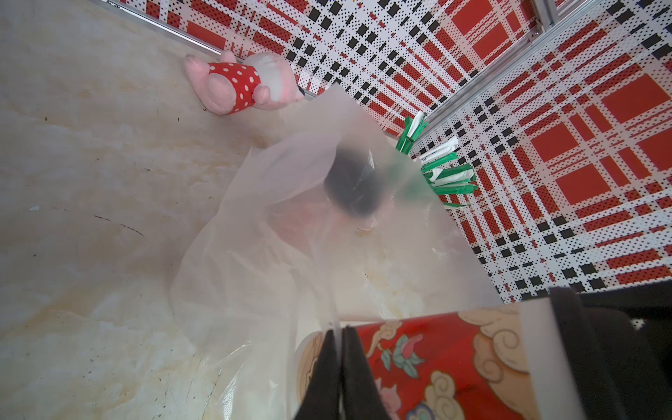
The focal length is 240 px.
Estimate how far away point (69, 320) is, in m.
0.210
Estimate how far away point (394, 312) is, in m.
0.470
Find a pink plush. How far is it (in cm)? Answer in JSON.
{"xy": [232, 86], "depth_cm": 35.0}
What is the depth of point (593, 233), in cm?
51.7
